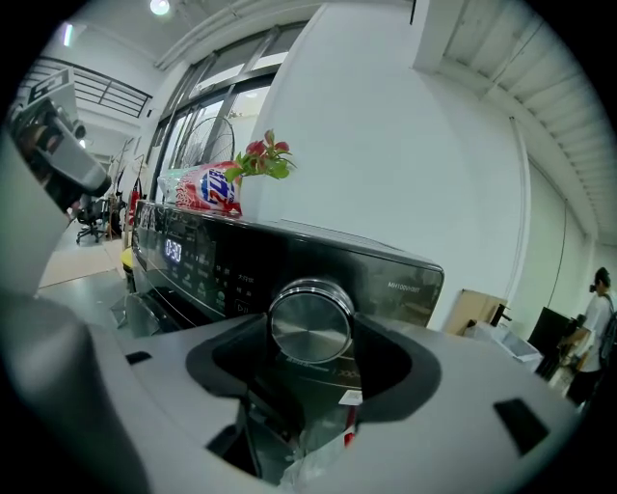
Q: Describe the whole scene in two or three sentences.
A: A wide fisheye view shows a grey gripper with black pads at the silver knob of a black appliance, which has lit controls on its front panel. A red and white package and a sprig with reddish blooms and green leaves can be seen by the top of the appliance. Behind it are a white wall, tall windows, an office chair on the left and a person standing at the far right.
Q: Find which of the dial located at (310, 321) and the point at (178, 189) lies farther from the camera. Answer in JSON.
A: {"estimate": "point at (178, 189)"}
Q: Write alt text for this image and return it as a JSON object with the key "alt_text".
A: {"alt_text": "Fisheye view of a grey gripper at the silver knob of a black appliance, with a red and white package and a leafy sprig above it and a white wall behind."}
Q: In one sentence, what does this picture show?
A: A gripper is positioned around the round metallic knob on the front of a black appliance in a bright, high-ceilinged room.
